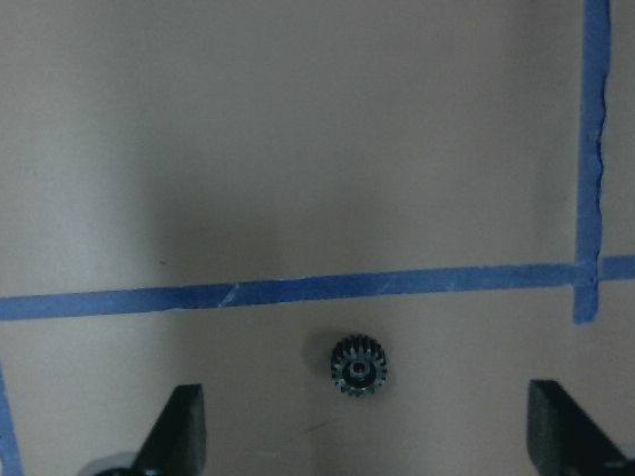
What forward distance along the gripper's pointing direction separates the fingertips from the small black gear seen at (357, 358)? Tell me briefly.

The small black gear seen at (357, 358): 4.9 centimeters.

